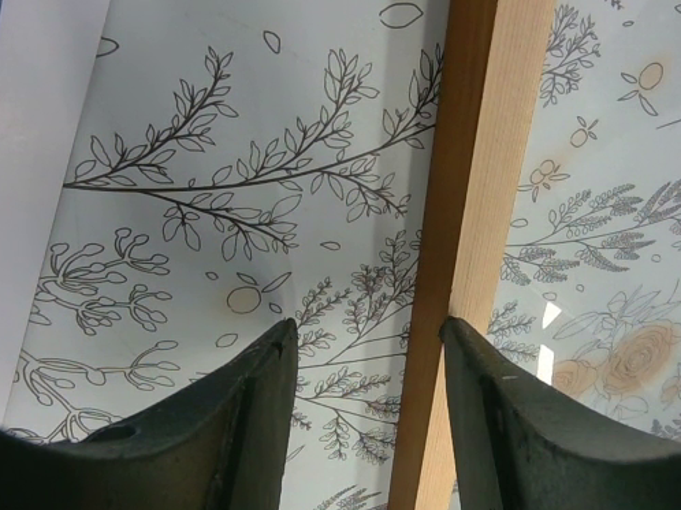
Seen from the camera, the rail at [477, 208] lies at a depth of 13.2 cm.
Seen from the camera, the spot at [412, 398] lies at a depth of 17.8 cm.
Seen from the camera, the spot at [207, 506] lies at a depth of 7.2 cm.
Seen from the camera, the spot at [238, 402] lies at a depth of 9.1 cm.
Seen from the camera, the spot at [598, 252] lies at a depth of 18.2 cm.
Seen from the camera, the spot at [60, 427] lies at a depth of 14.9 cm.
